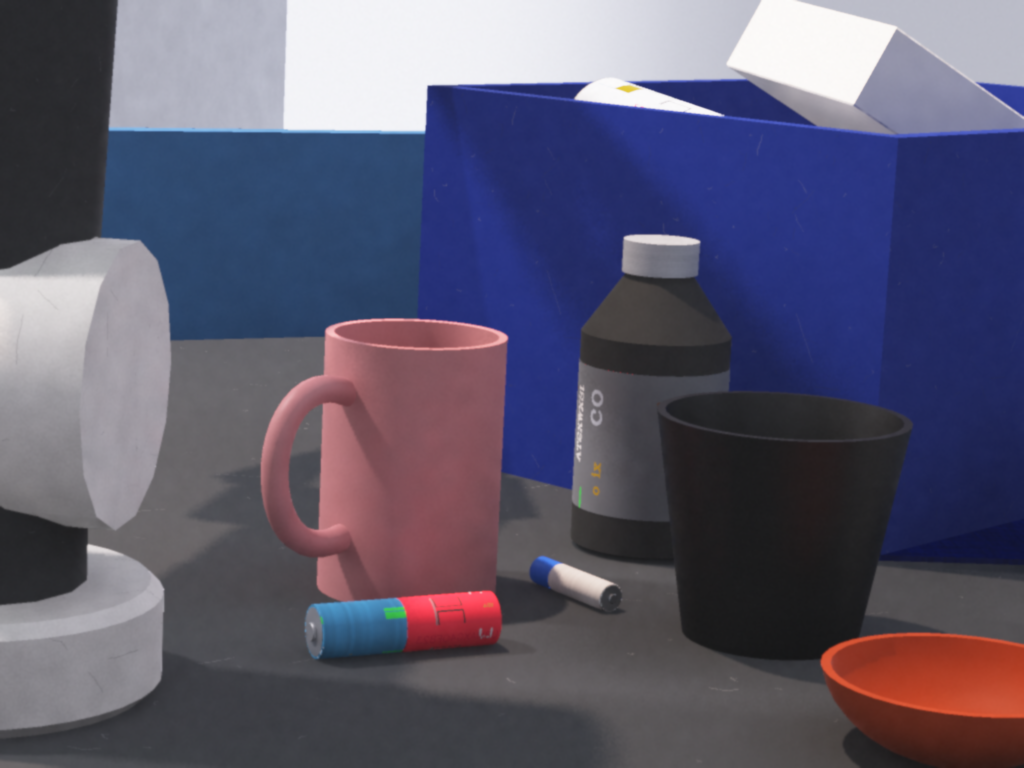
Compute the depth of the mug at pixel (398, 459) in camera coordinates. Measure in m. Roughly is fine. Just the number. 0.89
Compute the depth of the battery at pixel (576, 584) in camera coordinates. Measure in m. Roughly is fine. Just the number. 0.92
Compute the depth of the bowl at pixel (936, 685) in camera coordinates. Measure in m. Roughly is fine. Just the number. 0.80
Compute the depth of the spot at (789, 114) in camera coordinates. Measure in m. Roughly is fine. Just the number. 1.32
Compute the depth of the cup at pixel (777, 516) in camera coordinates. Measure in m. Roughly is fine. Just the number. 0.84
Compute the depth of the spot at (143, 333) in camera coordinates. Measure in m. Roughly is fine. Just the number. 0.78
